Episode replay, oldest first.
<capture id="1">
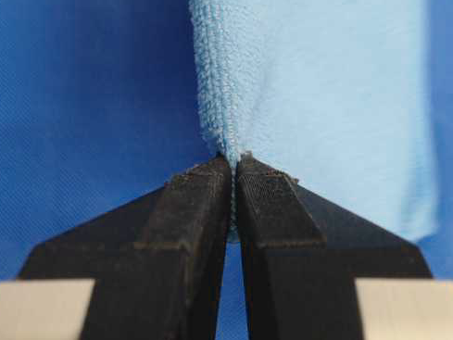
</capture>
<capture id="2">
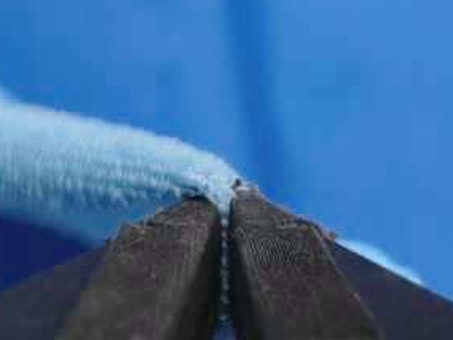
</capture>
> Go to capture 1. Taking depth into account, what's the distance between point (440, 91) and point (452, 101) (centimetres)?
0.7 cm
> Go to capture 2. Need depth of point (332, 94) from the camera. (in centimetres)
33.3 cm
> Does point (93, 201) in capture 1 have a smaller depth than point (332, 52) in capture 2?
Yes
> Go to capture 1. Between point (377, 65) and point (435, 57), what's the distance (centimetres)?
2.9 cm
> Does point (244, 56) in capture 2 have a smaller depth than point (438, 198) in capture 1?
No
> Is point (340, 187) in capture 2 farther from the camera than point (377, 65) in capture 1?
Yes
